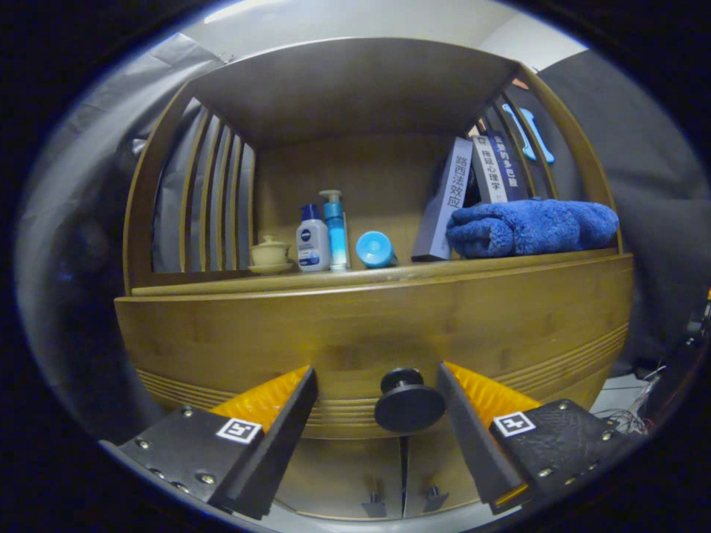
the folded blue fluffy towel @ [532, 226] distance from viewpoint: 156 mm.
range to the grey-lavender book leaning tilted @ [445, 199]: 351 mm.
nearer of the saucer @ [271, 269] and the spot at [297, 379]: The spot at [297, 379].
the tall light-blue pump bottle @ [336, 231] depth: 463 mm.
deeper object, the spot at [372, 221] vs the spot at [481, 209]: The spot at [372, 221].
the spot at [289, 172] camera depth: 544 mm.
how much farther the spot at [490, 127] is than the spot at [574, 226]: 223 mm.
